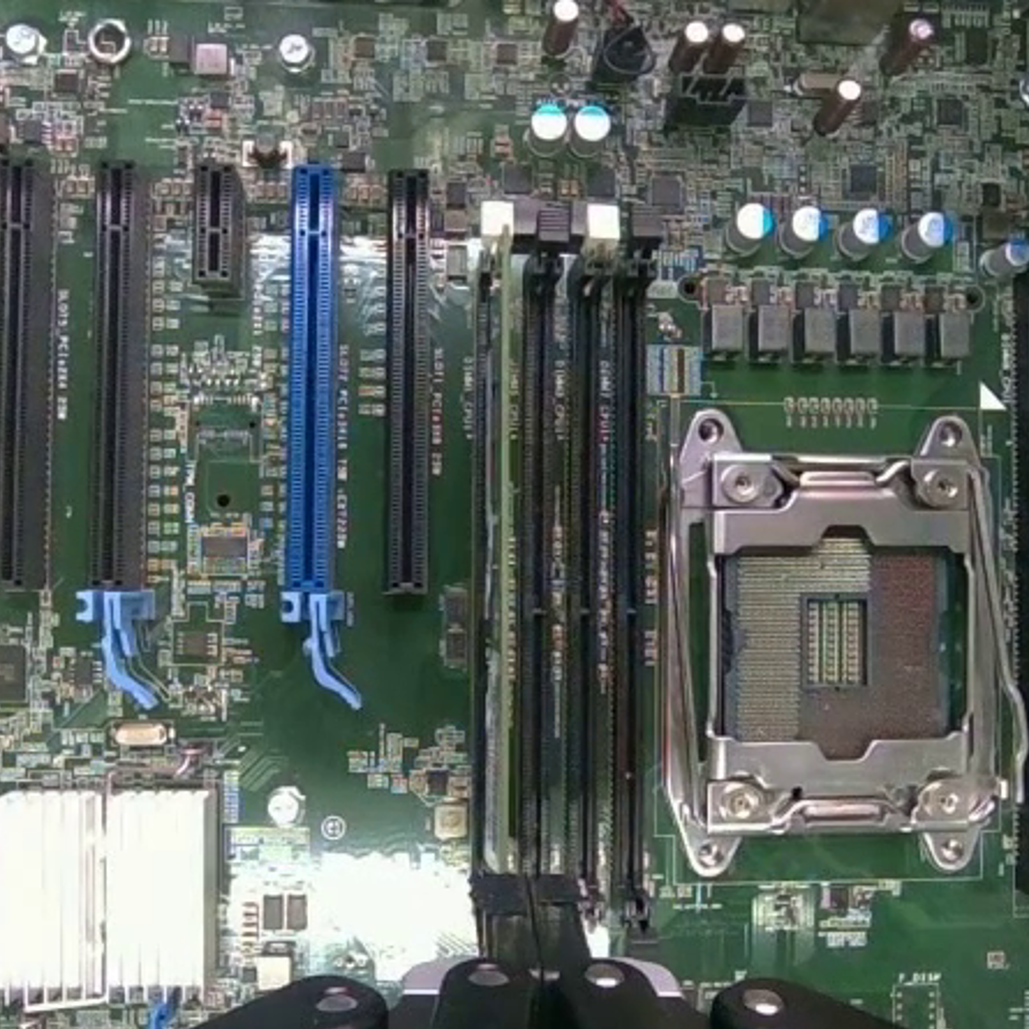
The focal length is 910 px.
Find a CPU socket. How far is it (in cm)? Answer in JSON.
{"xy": [838, 669], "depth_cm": 20.3}
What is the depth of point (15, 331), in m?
0.19
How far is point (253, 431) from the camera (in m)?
0.20
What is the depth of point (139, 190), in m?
0.20
